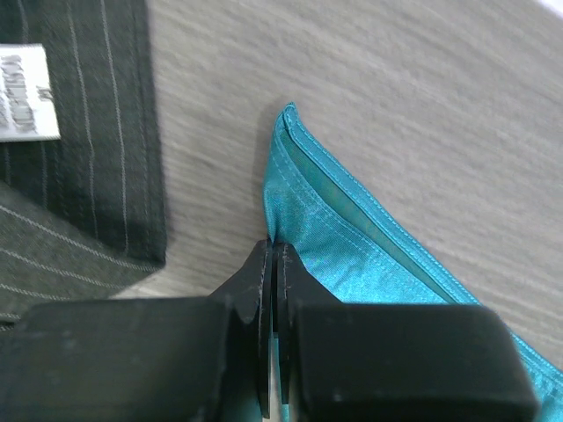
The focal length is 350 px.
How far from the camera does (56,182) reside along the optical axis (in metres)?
0.127

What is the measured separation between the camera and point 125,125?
5.13 inches

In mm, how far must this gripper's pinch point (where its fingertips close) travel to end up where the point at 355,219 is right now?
39

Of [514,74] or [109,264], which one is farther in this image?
[514,74]

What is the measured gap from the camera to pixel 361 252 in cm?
15.8

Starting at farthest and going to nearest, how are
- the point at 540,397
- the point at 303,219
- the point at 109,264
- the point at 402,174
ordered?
the point at 540,397, the point at 402,174, the point at 303,219, the point at 109,264

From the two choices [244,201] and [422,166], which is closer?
[244,201]

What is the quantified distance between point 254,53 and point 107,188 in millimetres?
84

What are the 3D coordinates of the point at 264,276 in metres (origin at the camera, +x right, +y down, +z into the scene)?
(-0.005, 0.019, 0.101)

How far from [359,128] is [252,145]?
0.052m

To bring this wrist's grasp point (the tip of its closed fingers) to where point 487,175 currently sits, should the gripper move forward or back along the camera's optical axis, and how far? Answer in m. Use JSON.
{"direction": "forward", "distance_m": 0.034}

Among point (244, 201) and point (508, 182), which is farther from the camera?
point (508, 182)

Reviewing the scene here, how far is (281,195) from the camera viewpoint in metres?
0.147

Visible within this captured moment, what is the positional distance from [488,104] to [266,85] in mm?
120

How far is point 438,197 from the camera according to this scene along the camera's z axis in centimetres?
17.7

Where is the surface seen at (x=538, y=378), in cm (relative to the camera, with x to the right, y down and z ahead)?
(14.5, 9.5, 19.4)

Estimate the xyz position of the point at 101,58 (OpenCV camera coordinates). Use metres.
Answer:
(-0.067, -0.057, 0.127)

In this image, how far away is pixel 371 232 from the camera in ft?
0.519

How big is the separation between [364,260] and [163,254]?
0.289 feet

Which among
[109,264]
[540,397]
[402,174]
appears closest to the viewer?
[109,264]

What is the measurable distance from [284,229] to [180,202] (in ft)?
0.150

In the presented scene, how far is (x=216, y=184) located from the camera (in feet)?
0.492

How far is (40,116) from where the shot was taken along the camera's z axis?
125 millimetres

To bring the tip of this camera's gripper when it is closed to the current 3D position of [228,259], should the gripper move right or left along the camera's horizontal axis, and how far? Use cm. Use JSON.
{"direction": "left", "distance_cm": 2.1}

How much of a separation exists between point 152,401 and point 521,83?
228 mm

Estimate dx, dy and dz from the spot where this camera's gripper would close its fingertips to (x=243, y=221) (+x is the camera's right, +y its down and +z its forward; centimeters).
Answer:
(-1.5, -1.3, 0.4)

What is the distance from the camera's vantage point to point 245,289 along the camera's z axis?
9.1cm
